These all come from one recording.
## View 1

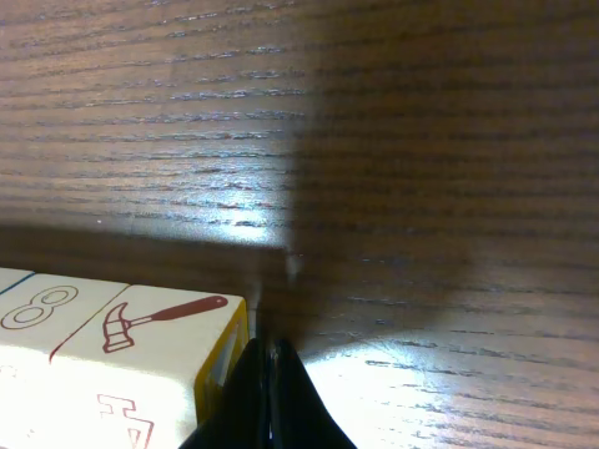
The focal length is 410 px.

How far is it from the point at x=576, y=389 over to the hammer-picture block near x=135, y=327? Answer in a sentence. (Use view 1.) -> The distance separating the point at x=576, y=389 and the hammer-picture block near x=135, y=327 is roughly 9.1cm.
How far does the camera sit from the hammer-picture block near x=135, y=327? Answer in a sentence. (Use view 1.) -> Along the camera's viewing axis, the hammer-picture block near x=135, y=327 is 8.1cm out.
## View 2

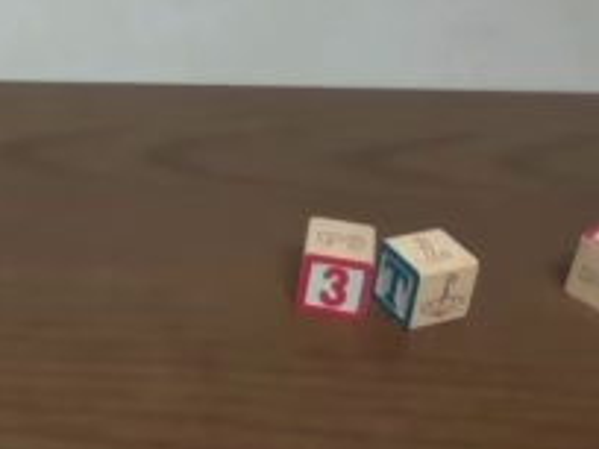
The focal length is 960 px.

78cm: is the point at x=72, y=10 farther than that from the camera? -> Nope
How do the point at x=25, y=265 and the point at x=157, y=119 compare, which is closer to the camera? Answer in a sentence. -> The point at x=25, y=265 and the point at x=157, y=119 differ in depth, and the closer of them is the point at x=25, y=265.
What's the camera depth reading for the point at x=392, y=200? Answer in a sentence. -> As far as I can tell, the point at x=392, y=200 is 51.1cm from the camera.
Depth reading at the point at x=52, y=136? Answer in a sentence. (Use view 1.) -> The point at x=52, y=136 is at a depth of 8.9cm.
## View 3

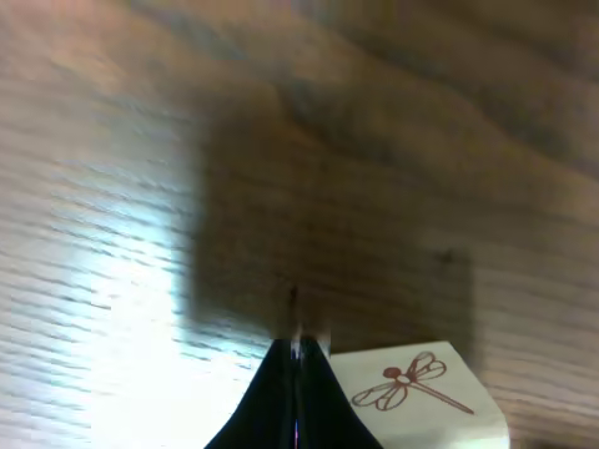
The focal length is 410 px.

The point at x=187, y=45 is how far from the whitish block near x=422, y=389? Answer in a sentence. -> The point at x=187, y=45 lies at a distance from the whitish block near x=422, y=389 of about 9.3cm.
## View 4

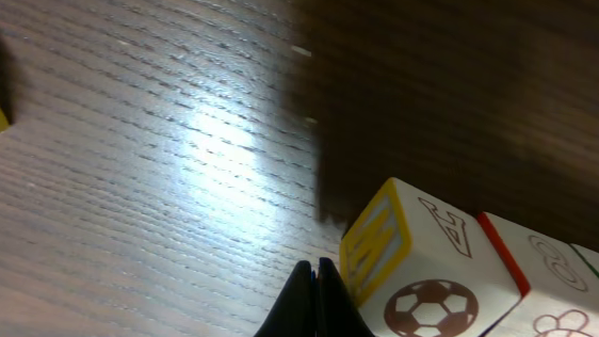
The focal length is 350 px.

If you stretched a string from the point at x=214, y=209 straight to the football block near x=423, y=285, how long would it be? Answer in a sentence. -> The distance from the point at x=214, y=209 to the football block near x=423, y=285 is 6.3cm.
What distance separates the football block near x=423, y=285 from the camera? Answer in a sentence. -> The football block near x=423, y=285 has a depth from the camera of 7.7cm.
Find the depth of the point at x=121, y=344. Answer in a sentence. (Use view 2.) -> The photo places the point at x=121, y=344 at a depth of 38.1cm.
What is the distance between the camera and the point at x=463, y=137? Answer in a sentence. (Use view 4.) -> The z-distance from the camera to the point at x=463, y=137 is 9.1cm.
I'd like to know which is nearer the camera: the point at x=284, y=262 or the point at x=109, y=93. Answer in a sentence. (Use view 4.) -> In the depth comparison of the point at x=284, y=262 and the point at x=109, y=93, the closer one is the point at x=109, y=93.
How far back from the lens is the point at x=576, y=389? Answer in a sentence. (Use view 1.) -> The point at x=576, y=389 has a depth from the camera of 8.7cm.
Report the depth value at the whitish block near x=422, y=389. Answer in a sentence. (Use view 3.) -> The photo places the whitish block near x=422, y=389 at a depth of 9.4cm.
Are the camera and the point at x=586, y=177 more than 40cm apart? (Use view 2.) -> Yep
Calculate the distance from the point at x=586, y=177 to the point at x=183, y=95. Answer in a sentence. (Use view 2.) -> The Euclidean distance from the point at x=586, y=177 to the point at x=183, y=95 measures 23.7cm.
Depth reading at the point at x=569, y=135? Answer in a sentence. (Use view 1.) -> The z-distance from the camera to the point at x=569, y=135 is 7.1cm.
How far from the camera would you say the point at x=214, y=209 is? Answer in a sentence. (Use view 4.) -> Seen from the camera, the point at x=214, y=209 lies at a depth of 10.7cm.
